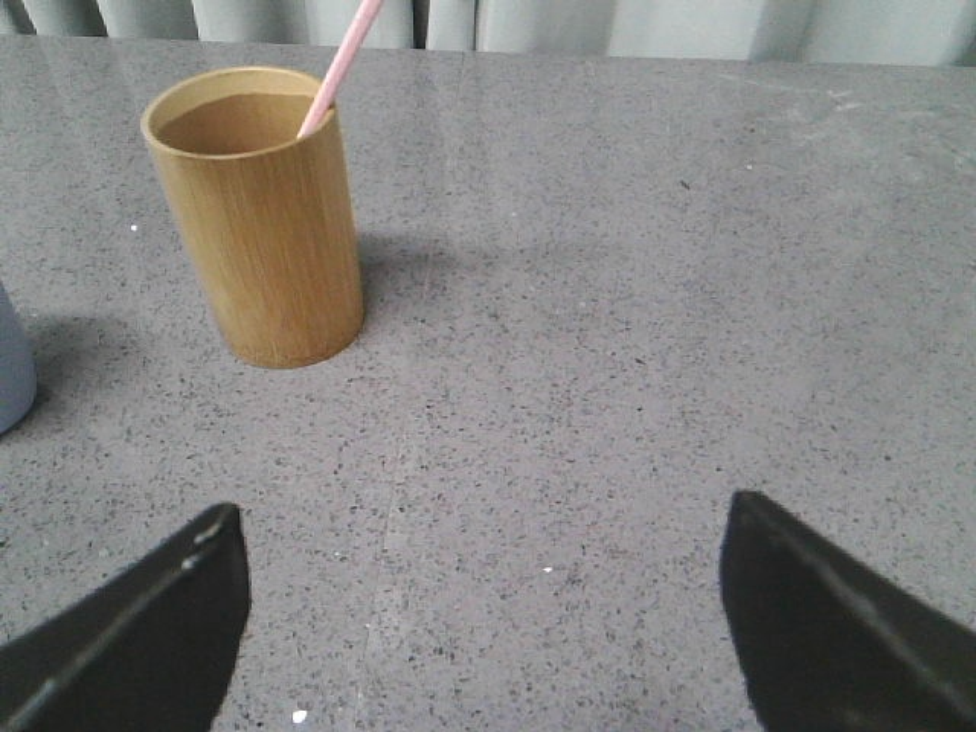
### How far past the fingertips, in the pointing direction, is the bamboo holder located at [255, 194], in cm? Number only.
21.7

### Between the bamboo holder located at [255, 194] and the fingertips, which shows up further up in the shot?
the bamboo holder located at [255, 194]

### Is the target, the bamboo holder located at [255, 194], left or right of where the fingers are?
left

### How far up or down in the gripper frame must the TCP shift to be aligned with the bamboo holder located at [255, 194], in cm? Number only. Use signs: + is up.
+2.1

